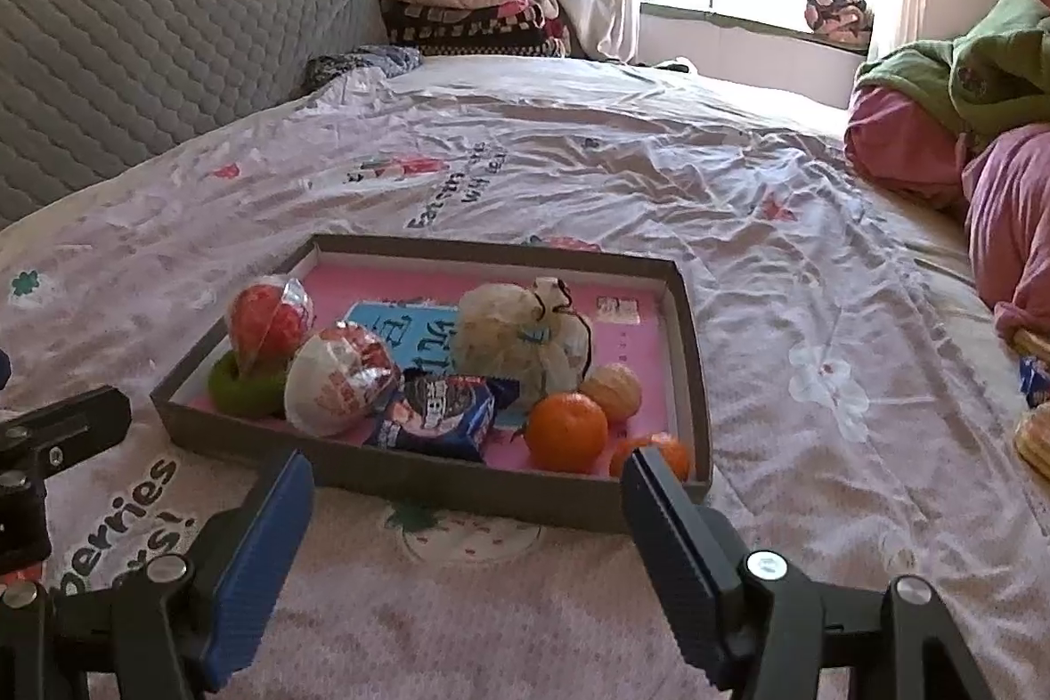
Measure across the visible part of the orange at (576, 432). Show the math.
True span ≈ 4.1 cm
Endpoints: (524, 432), (607, 432)
Apparent span = 607 − 524 = 83 px
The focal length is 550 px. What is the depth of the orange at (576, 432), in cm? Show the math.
Distance = focal length × true span ÷ apparent span = 550 × 4.1 ÷ 83 = 27.2 cm
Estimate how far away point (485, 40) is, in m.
1.789
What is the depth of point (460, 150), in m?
0.724
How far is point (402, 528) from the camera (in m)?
0.242
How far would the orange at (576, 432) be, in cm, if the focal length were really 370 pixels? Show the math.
Distance = focal length × true span ÷ apparent span = 370 × 4.1 ÷ 83 = 18.3 cm
